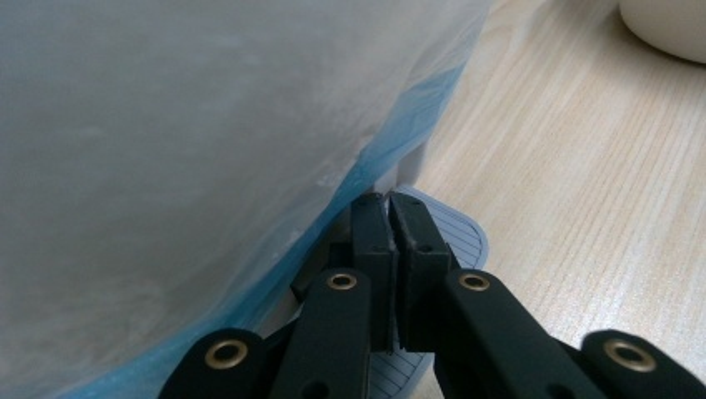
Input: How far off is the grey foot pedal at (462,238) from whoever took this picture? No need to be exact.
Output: approximately 13 cm
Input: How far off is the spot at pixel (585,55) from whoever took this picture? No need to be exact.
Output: approximately 19 cm
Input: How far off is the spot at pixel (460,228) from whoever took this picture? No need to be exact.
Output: approximately 13 cm
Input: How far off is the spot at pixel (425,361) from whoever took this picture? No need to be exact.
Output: approximately 10 cm
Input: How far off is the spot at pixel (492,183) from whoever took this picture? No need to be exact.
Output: approximately 14 cm
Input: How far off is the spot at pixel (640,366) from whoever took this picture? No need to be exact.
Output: approximately 5 cm
